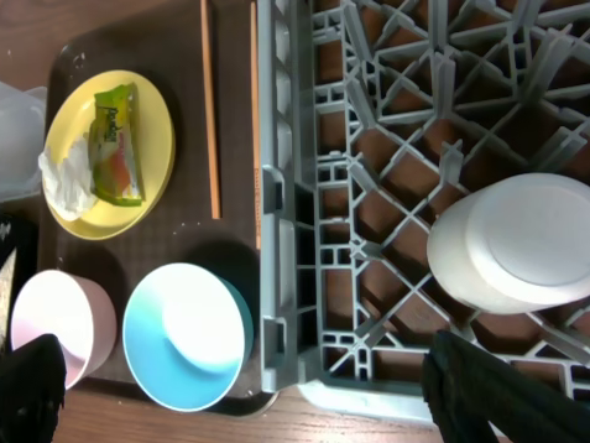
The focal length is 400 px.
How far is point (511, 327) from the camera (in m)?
0.265
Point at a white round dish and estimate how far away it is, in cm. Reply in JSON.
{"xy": [538, 241], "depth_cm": 16.9}
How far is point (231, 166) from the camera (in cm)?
37.4
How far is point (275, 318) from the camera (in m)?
0.243
